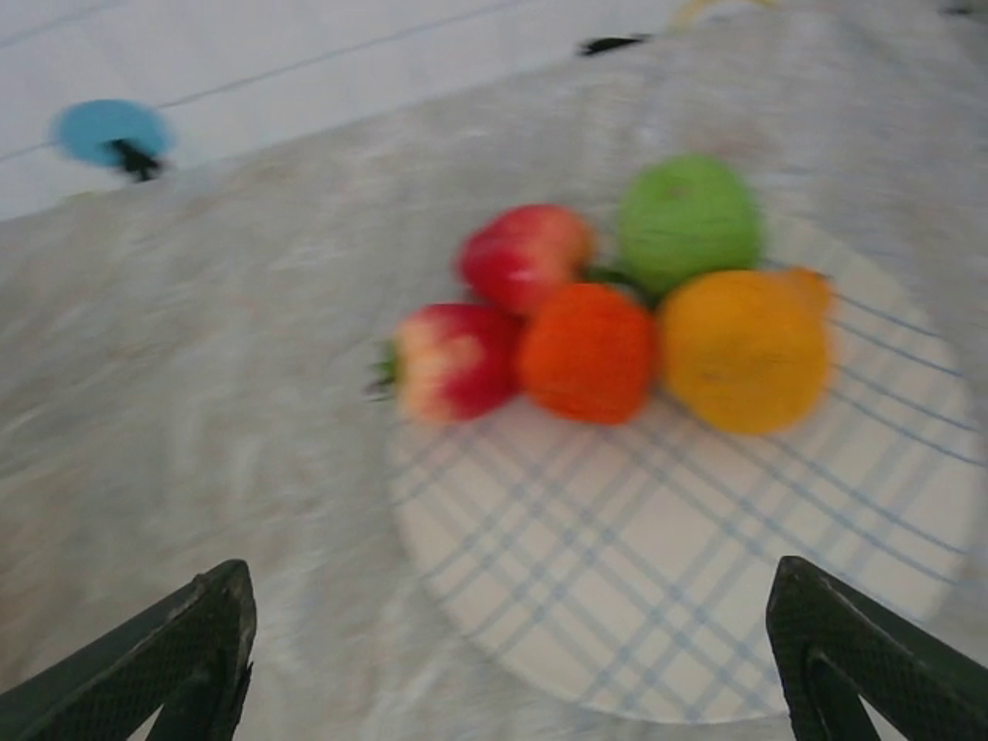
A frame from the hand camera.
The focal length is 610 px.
Where does the lumpy green fruit sit laterally compared with the fingertips?
Right by 7.5 centimetres.
I want to know the distance between the gripper fingertips and the red apple near [527, 253].
21.0 centimetres.
In its own camera frame, must the tool tip rise or drop to point straight at the lumpy green fruit?
Up.
From this vantage point, how far off is the lumpy green fruit?
25.6 centimetres.
